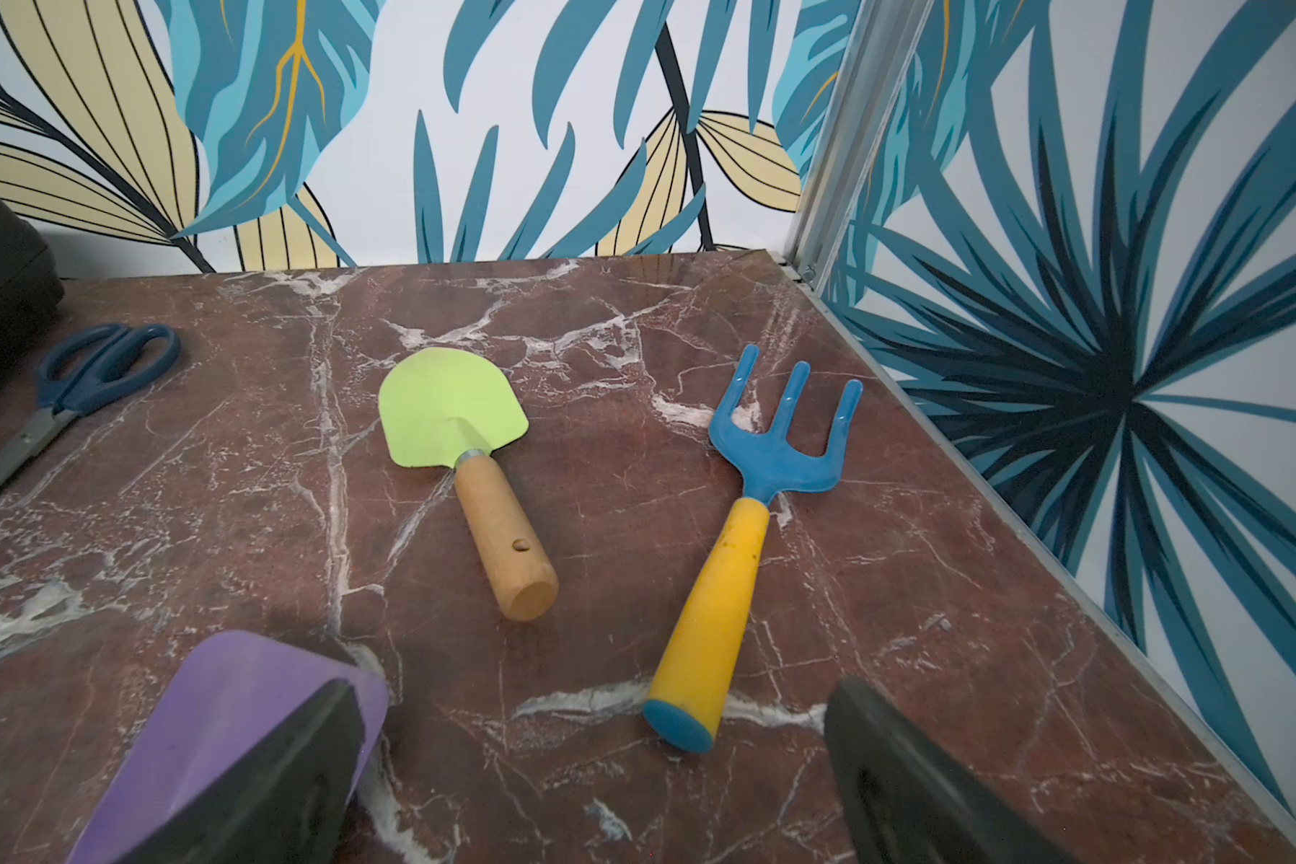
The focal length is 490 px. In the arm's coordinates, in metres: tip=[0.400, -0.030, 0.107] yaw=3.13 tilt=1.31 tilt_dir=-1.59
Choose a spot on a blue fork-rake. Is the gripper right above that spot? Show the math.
Blue fork-rake: pixel (683, 707)
Where the gripper would land: (581, 826)
Offset right in the picture ≈ 0.033 m
Offset up in the picture ≈ 0.025 m
Picture right, in the arm's axes = (cos(yaw), sin(yaw)) = (cos(3.13), sin(3.13)) = (-1.000, 0.012)
Picture up, in the arm's axes = (-sin(yaw), cos(yaw)) = (-0.012, -1.000)
Move = offset right × picture right + offset up × picture up = 0.033 × (-1.000, 0.012) + 0.025 × (-0.012, -1.000) = (-0.033, -0.025) m
Goal = tip + move = (0.400, -0.030) + (-0.033, -0.025) = (0.367, -0.055) m
Distance to move = √((-0.033)² + (-0.025)²) = 0.041 m
Lined up (within 0.02 m)? 0.041 ≥ 0.02, so no
